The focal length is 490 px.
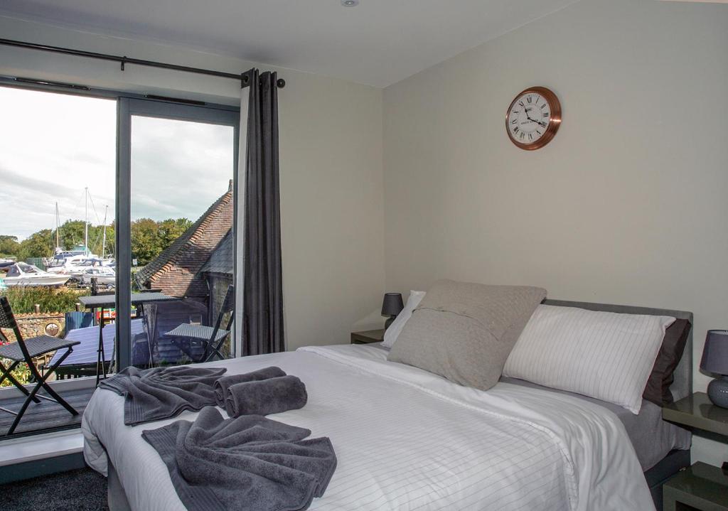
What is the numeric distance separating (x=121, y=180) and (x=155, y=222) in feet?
1.16

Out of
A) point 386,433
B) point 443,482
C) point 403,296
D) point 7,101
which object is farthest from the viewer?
point 403,296

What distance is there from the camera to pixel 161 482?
136cm

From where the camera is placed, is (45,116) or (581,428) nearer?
(581,428)

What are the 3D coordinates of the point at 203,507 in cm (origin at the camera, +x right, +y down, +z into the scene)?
(-39, 62, 120)

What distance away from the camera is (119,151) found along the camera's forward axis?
3342 millimetres

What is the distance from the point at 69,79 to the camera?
310 cm

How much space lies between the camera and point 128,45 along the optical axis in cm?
319

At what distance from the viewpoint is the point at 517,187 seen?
9.99ft

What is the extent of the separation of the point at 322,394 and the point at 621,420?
120 centimetres

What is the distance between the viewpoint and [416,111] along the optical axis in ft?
12.7

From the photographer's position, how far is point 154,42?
10.7 ft

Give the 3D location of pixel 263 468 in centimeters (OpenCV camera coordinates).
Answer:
(-26, 56, 128)

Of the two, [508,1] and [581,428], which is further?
[508,1]

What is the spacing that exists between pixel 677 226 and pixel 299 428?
1.92m

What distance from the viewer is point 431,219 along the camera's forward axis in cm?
371

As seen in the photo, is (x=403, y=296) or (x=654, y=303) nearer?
(x=654, y=303)

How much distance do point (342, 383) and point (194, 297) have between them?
1.76 metres

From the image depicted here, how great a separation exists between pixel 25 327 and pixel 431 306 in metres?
2.64

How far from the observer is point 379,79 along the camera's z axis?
4004mm

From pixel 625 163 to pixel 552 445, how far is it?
155 centimetres

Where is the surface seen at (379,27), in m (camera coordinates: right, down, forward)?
(0.10, -1.43, 3.05)

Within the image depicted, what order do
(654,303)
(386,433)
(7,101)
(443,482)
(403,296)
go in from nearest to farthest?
1. (443,482)
2. (386,433)
3. (654,303)
4. (7,101)
5. (403,296)
